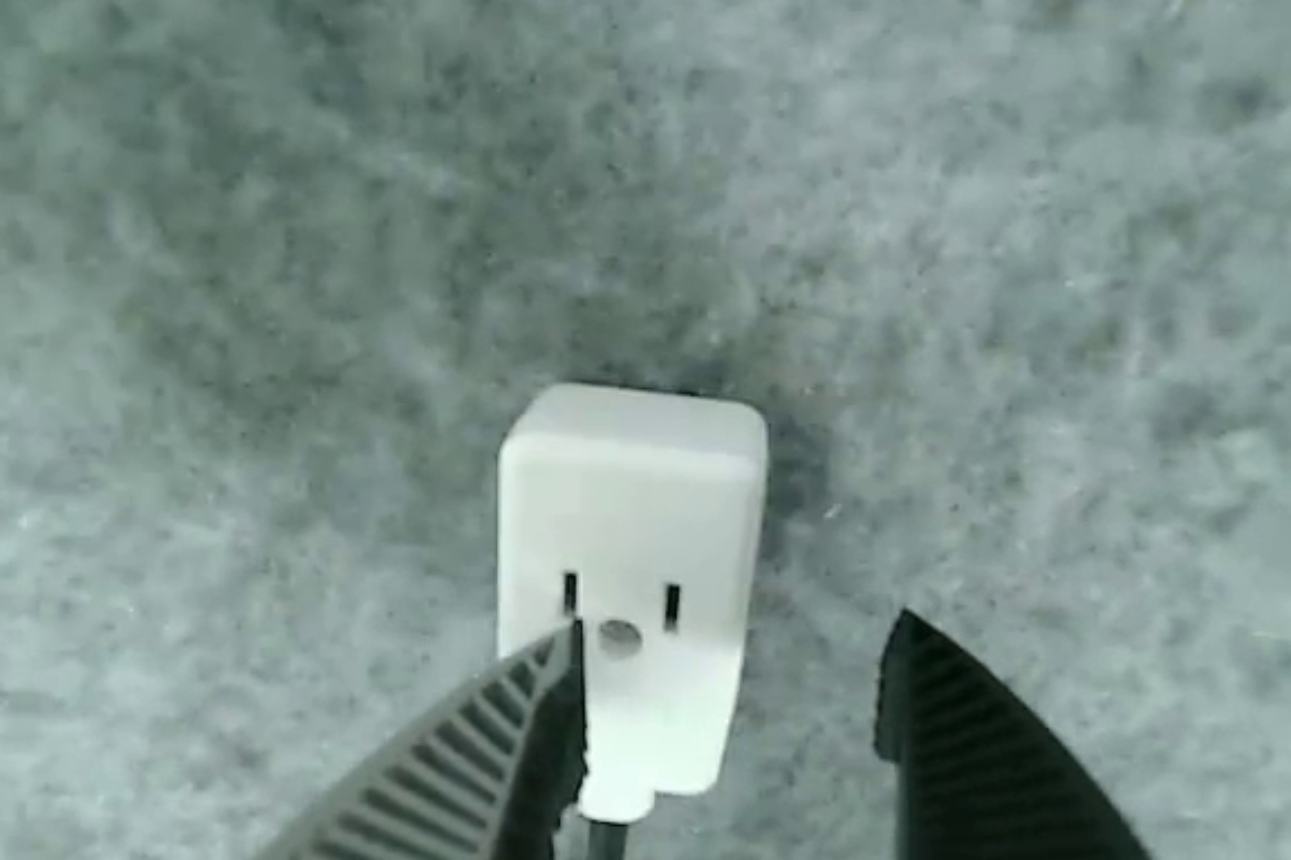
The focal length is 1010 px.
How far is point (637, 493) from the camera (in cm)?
10.9
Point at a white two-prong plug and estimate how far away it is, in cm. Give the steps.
Position in the image: (633, 489)
Edges: (498, 592), (746, 620)
Apparent span = √((746 − 498)² + (620 − 592)²) = 250 px
Actual span ≈ 2.9 cm
Distance = focal length × actual span ÷ apparent span = 1010 × 2.9 ÷ 250 = 11.7 cm
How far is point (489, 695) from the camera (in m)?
0.11
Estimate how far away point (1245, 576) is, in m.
0.14
